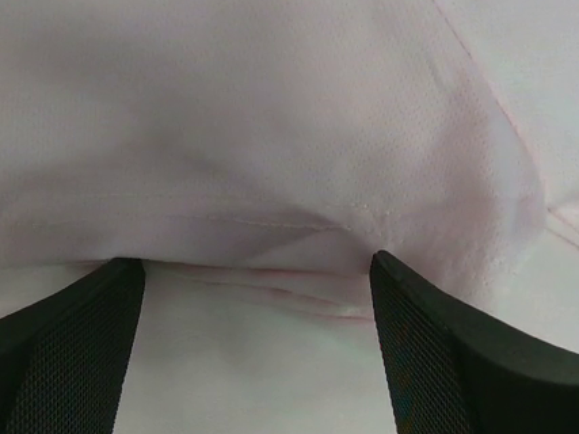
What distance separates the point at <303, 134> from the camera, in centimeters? 14.3 centimeters
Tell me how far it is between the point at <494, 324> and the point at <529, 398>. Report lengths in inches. 1.5 inches
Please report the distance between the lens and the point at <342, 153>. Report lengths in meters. 0.146 meters
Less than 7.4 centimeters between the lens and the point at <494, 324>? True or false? false
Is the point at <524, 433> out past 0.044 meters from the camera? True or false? true
